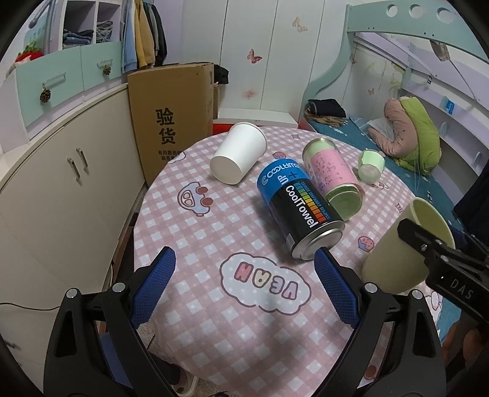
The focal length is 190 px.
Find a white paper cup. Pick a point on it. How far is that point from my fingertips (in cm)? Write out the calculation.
Where the fingertips would meet: at (244, 245), depth ≈ 13.1 cm
White paper cup: at (245, 142), depth ≈ 27.2 cm
Ahead = object depth - fingertip depth = 27.2 - 13.1 = 14.1 cm
Right of the fingertips ≈ 0.1 cm
Down from the fingertips ≈ -11.5 cm
Total distance = sqrt(ahead^2 + right^2 + down^2) = sqrt(14.1^2 + 0.1^2 + (-11.5)^2) = 18.2 cm
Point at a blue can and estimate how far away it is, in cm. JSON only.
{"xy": [309, 225], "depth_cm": 16.2}
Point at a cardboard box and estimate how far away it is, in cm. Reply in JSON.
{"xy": [170, 100], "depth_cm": 82.1}
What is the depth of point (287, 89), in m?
1.45
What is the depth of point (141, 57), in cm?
74.9
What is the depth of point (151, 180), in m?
1.18
